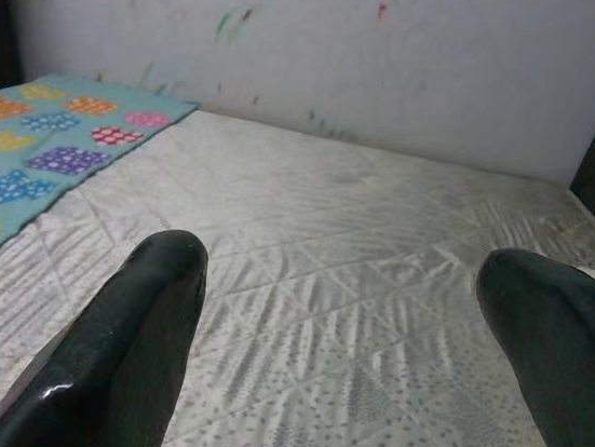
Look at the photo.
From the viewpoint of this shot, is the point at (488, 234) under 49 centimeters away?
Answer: no
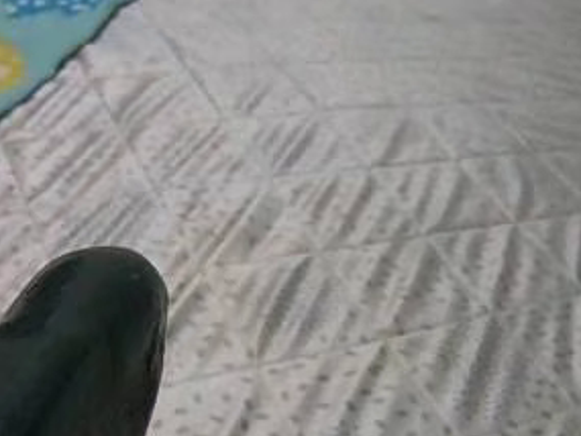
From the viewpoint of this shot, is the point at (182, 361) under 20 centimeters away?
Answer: no
